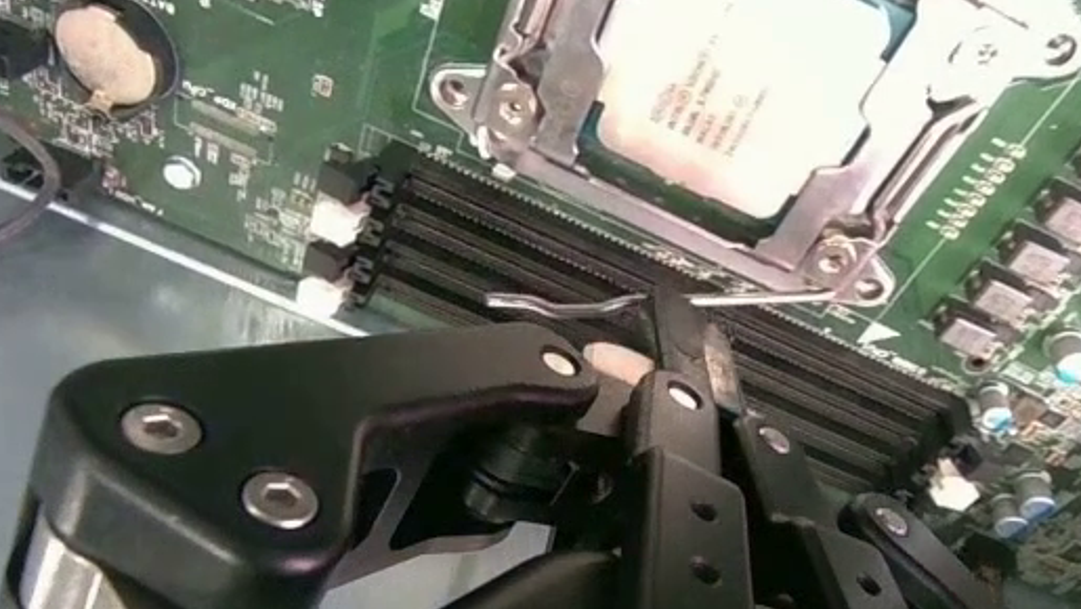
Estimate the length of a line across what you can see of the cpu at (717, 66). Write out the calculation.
Actual size ≈ 4.7 cm
Edges: (619, 22), (858, 130)
Size in the image = √((858 - 619)² + (130 - 22)²) = 262 px
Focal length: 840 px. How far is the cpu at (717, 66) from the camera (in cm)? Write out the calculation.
Distance = focal length · actual size / size in the image = 840 · 4.7 / 262 = 15.1 cm
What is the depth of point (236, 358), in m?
0.084
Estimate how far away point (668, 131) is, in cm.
15.5
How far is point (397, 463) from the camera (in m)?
0.094
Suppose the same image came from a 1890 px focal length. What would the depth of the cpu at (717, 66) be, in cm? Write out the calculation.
Distance = focal length · actual size / size in the image = 1890 · 4.7 / 262 = 33.9 cm
